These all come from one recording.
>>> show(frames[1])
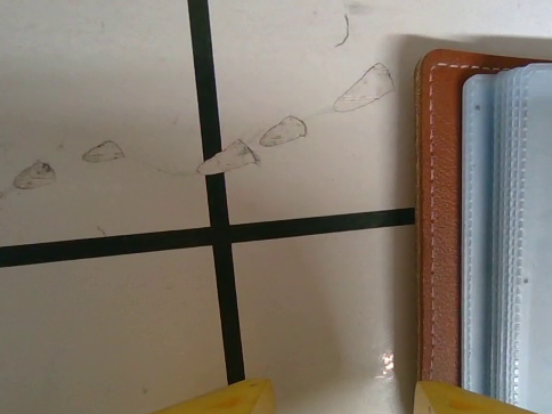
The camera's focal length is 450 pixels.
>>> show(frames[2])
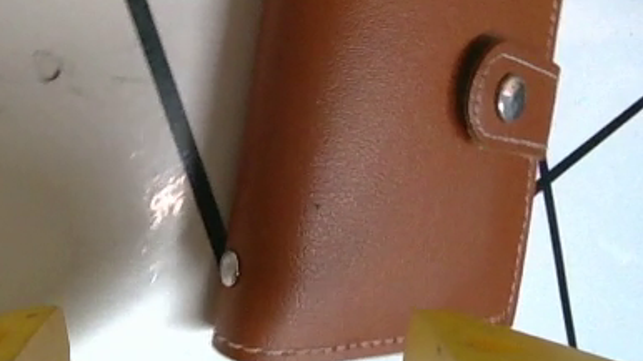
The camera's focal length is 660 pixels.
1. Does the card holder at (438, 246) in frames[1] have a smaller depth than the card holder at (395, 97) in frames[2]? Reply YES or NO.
YES.
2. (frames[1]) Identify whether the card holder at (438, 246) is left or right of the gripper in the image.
Right.
